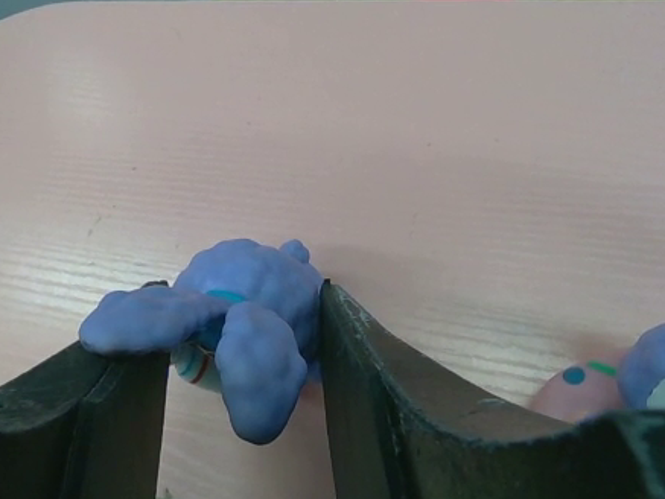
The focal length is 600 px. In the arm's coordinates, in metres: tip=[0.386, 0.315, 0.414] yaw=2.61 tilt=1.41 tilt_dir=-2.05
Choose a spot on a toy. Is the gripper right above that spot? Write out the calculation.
Toy: pixel (236, 317)
Spot straight below the gripper: (245, 295)
Offset right in the picture ≈ 0.004 m
Offset up in the picture ≈ -0.013 m
Picture right, in the arm's axes = (cos(yaw), sin(yaw)) = (cos(2.61), sin(2.61)) = (-0.862, 0.507)
Picture up, in the arm's axes = (-sin(yaw), cos(yaw)) = (-0.507, -0.862)
Move = offset right × picture right + offset up × picture up = 0.004 × (-0.862, 0.507) + (-0.013) × (-0.507, -0.862) = (0.003, 0.013) m
New position = tip + move = (0.386, 0.315) + (0.003, 0.013) = (0.389, 0.328) m
Distance to move = √(0.003² + 0.013²) = 0.013 m
Lined up (within 0.02 m)? 0.013 < 0.02, so yes
